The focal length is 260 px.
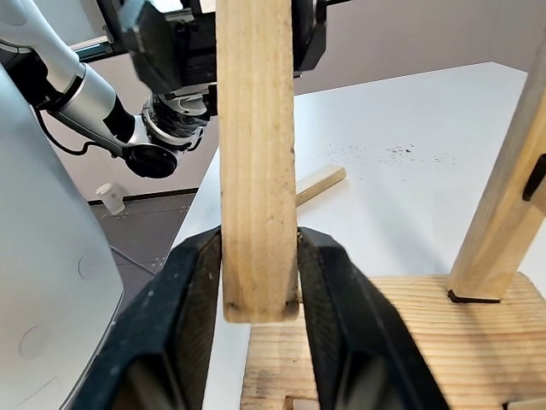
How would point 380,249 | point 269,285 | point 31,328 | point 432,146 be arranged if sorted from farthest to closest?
point 432,146 → point 380,249 → point 31,328 → point 269,285

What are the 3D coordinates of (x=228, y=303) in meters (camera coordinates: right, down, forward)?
(-0.016, 0.032, 0.097)

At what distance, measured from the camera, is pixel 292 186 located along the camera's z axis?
98 mm

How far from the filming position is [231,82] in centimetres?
10.0

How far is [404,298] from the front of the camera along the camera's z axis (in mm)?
216

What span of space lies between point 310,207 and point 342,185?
0.223ft

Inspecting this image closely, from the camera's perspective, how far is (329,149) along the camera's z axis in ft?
1.628

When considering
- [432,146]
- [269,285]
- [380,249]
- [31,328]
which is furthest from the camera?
[432,146]

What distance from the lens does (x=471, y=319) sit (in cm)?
19.2

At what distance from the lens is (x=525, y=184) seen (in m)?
0.154

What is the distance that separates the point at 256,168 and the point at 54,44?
0.298m

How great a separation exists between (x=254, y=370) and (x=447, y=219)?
0.271 m

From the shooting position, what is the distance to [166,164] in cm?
37.9

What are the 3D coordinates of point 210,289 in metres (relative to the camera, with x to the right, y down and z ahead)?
(-0.018, 0.022, 0.079)

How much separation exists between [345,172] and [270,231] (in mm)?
341

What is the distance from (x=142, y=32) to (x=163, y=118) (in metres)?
0.224

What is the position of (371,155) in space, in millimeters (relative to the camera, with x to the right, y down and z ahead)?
(177, -111, 449)

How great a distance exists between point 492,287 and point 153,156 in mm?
399

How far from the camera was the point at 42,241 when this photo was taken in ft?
0.637

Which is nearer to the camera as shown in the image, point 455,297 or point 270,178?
point 270,178

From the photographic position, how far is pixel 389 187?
1.221 ft

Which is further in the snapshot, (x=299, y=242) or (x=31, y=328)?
(x=31, y=328)
